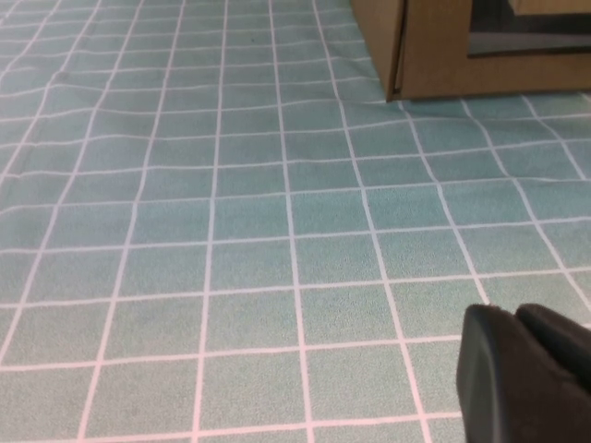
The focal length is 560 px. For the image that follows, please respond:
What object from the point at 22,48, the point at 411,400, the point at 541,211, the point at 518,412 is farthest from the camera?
the point at 22,48

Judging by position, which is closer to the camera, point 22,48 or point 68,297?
point 68,297

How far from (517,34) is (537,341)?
355mm

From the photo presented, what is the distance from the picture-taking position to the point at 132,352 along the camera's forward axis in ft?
0.848

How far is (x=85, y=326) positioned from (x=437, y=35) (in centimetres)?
29.5

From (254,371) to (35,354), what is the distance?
0.101m

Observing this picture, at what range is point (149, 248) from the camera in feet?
1.020

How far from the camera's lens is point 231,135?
398 millimetres

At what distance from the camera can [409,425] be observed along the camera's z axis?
0.228 metres

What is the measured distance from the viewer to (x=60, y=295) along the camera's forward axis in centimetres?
28.6

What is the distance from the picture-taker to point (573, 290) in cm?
28.1

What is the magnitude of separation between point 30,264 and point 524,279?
0.850 ft

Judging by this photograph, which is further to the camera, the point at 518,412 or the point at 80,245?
the point at 80,245

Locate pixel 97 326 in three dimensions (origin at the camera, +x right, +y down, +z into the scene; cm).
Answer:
(-9.2, 4.7, 27.0)

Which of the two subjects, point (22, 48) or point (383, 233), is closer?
point (383, 233)

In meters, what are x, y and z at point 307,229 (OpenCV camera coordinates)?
(0.010, 0.000, 0.320)

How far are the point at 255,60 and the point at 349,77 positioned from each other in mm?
87

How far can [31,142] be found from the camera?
1.300ft

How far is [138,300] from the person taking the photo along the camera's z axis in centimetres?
28.2

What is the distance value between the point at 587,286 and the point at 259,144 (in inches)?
8.60

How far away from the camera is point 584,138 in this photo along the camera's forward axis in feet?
1.253

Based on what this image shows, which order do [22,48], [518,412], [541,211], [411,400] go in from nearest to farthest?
[518,412], [411,400], [541,211], [22,48]

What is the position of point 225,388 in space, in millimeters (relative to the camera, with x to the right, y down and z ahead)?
(-28, 69, 243)
